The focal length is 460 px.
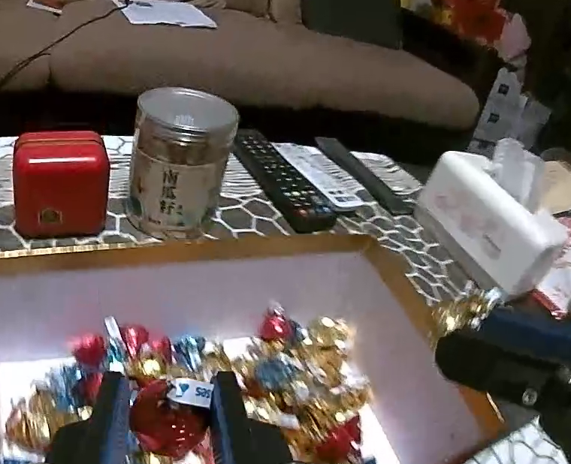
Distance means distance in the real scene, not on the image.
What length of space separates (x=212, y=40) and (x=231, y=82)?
0.106 meters

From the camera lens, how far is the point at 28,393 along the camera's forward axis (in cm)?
22.0

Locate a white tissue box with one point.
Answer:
(496,218)

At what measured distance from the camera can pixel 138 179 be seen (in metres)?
0.351

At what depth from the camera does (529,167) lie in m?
0.439

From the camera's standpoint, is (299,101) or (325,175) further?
(299,101)

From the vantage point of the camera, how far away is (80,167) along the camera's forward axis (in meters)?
0.310

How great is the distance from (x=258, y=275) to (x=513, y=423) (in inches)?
9.94

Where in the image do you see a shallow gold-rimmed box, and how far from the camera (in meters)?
[173,248], 0.239 meters

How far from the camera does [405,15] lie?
1.520m

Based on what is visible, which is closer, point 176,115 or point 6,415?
point 6,415

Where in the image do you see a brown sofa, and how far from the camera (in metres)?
(143, 57), 0.830 metres

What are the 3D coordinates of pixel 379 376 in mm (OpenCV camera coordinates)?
(64, 91, 287)

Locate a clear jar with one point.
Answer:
[185,173]

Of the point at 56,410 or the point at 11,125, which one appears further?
the point at 11,125

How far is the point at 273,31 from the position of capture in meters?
1.166

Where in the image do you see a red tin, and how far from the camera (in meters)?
(61, 184), 0.309 meters

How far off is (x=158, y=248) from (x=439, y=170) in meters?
0.358

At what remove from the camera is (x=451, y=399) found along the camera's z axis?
9.31 inches

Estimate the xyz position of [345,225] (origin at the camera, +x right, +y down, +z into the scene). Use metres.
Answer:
(0.061, -0.007, 0.470)

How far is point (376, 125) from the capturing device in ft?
3.813

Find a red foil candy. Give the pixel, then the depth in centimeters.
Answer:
(166, 428), 11.9 centimeters

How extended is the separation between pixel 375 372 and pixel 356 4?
53.39 inches
